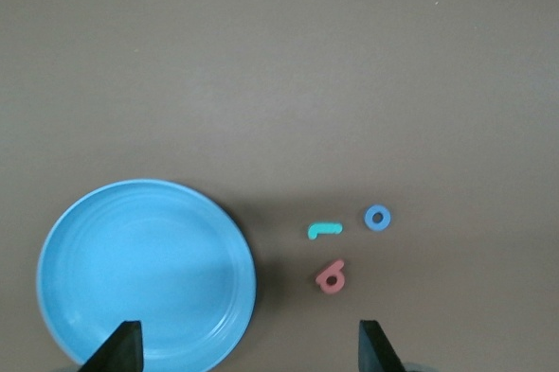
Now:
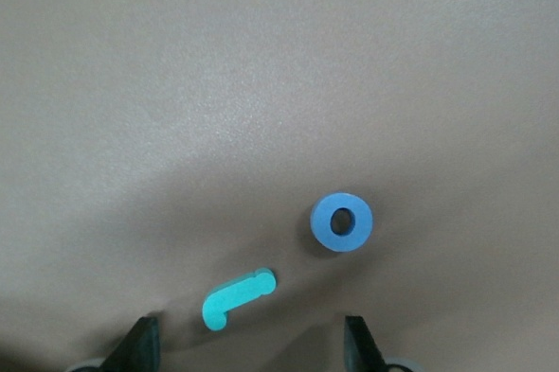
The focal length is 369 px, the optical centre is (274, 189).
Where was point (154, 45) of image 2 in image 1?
[335, 116]
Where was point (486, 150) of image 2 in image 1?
[448, 214]
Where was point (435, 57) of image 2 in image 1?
[444, 167]
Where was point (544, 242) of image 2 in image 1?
[455, 262]
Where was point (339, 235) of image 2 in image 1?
[375, 223]
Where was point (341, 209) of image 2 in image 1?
[378, 213]
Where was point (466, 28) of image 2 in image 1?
[462, 161]
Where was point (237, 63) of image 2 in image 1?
[364, 137]
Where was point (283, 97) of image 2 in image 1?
[376, 158]
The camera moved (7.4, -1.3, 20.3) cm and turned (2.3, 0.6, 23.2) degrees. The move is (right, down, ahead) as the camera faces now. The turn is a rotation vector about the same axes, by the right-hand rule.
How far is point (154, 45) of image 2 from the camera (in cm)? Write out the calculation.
Match in image 1: (335, 116)
Lens distortion: small
With the camera's turn undone = (335, 116) rotated by (-2.3, -0.6, -23.2) degrees = (300, 114)
Parallax in x = 300 - 154 = 146 px
Pixels from centre = 300 - 274 = 26 px
Depth = (focal length * move right - pixels from centre * move ahead) / parallax = (369 * 7.4 - 26 * 20.3) / 146 = (2730.6 - 527.8) / 146 = 2202.8 / 146 = 15.1 cm
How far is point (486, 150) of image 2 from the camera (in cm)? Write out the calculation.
Match in image 1: (448, 214)
Lens distortion: small
With the camera's turn undone = (448, 214) rotated by (-2.3, -0.6, -23.2) degrees = (442, 159)
Parallax in x = 442 - 486 = -44 px
Pixels from centre = 442 - 274 = 168 px
Depth = (focal length * move right - pixels from centre * move ahead) / parallax = (369 * 7.4 - 168 * 20.3) / (-44) = (2730.6 - 3410.4) / (-44) = -679.8 / (-44) = 15.4 cm
